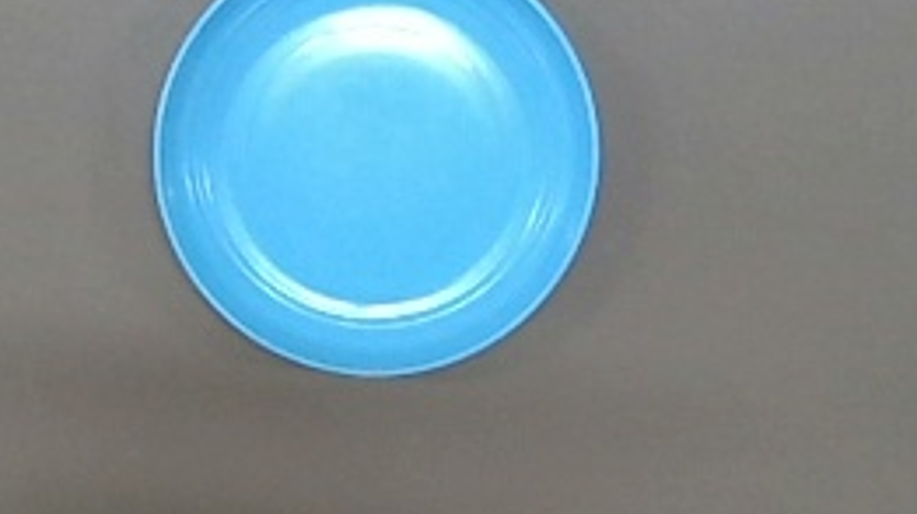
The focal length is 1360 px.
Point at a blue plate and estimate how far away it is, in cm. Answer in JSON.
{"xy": [376, 127], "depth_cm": 61.6}
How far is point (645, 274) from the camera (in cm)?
63.2
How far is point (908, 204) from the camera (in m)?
0.628
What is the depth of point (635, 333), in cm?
63.6
